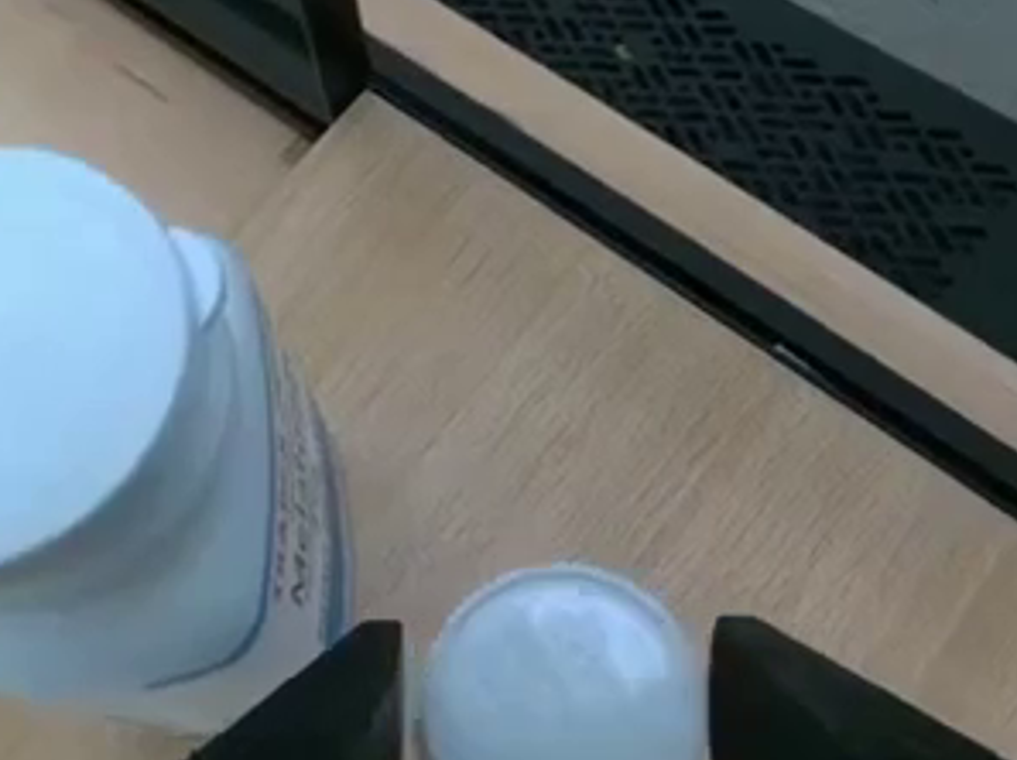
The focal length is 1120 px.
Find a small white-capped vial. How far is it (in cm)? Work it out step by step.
Pixel: (559, 706)
Opposite edges: (422, 708), (703, 708)
Apparent span = 703 - 422 = 281 px
Physical span ~ 2.5 cm
Depth = focal length * physical span / apparent span = 1120 * 2.5 / 281 = 10.0 cm
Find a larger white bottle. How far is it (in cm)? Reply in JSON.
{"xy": [49, 419], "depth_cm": 9.0}
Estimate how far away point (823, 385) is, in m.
0.179
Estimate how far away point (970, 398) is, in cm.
19.9
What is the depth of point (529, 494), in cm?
17.2
